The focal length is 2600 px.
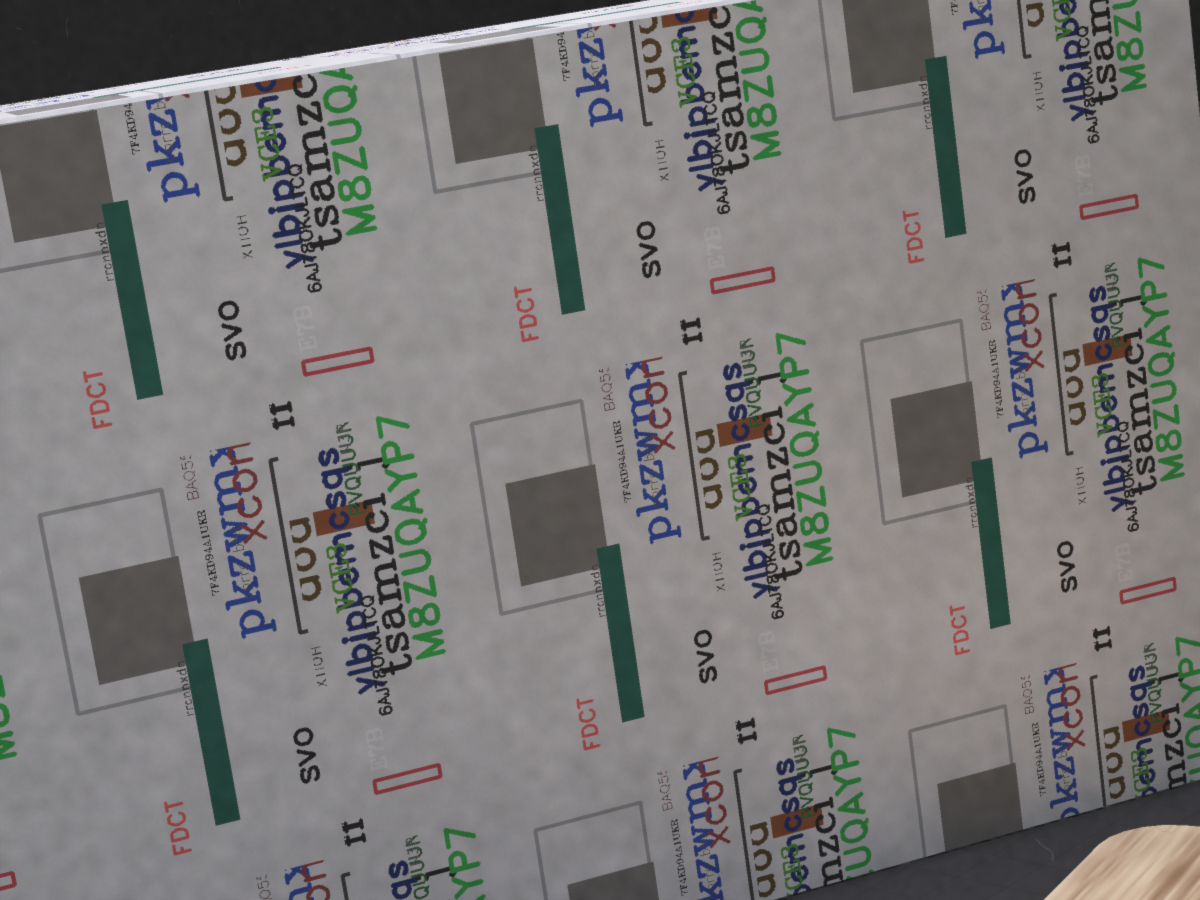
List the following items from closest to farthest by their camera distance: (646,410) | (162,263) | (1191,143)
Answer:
(162,263) → (646,410) → (1191,143)

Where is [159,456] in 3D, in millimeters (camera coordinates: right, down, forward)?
(-82, 1, 487)

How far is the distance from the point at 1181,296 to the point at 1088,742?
99mm

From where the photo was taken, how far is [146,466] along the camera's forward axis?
1.596ft

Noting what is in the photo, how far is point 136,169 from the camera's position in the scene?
477 millimetres

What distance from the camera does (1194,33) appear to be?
40.84 inches

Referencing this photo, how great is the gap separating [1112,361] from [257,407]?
185mm

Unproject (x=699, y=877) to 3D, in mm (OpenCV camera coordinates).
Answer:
(21, 89, 539)

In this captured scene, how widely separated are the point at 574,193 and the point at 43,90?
0.717ft

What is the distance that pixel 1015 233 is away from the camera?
0.54m

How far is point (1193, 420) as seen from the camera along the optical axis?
563mm

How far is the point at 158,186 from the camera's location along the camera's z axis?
47.9cm

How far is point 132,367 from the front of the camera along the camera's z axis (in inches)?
19.00

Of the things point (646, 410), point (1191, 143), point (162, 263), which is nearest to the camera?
point (162, 263)

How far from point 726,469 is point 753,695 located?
0.05 m

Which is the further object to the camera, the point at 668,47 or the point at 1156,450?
the point at 1156,450

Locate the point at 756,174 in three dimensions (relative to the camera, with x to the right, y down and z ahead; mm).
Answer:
(31, -55, 520)

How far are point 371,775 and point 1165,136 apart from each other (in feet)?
0.70

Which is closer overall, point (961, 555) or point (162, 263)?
point (162, 263)

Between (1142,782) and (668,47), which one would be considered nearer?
(668,47)

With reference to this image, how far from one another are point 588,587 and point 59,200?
130 mm

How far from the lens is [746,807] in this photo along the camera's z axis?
0.54 metres

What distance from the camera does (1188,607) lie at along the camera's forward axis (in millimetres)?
570
